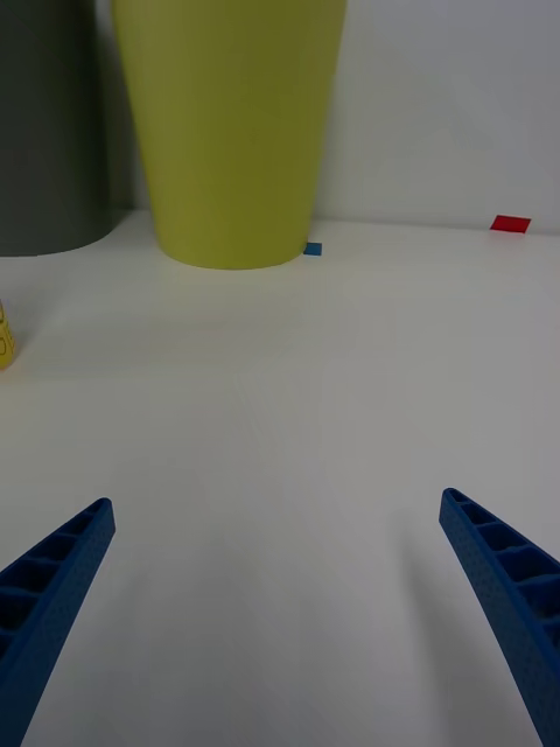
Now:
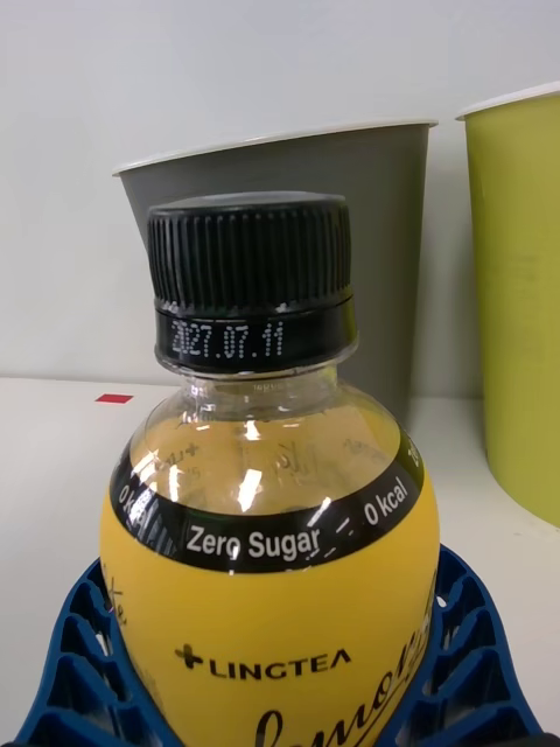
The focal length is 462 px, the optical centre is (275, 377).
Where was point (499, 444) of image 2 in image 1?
[154, 215]
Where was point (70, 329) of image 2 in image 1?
out of view
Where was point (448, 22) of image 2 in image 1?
out of view
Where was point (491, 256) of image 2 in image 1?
[124, 69]
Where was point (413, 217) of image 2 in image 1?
[79, 35]
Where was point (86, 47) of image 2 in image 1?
out of view
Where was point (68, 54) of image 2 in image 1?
out of view
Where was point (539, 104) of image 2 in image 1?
out of view
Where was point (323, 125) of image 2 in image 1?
out of view
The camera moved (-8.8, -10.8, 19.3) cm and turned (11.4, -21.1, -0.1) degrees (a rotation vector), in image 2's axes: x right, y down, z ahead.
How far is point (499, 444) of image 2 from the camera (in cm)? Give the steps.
In image 1: (154, 215)
Lens distortion: small
Without the rotation = (154, 215) rotated by (-11.4, 21.1, 0.1) degrees = (329, 316)
Disparity in x = 329 - 499 = -170 px
Pixels from centre = 329 - 275 = 54 px
Depth = (focal length * move right - pixels from centre * move ahead) / disparity = (462 * (-8.8) - 54 * 19.3) / (-170) = (-4065.6 - 1042.2) / (-170) = -5107.8 / (-170) = 30.0 cm
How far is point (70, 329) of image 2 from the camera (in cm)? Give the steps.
In image 1: out of view, so can't triangulate
Depth ≈ 58.4 cm
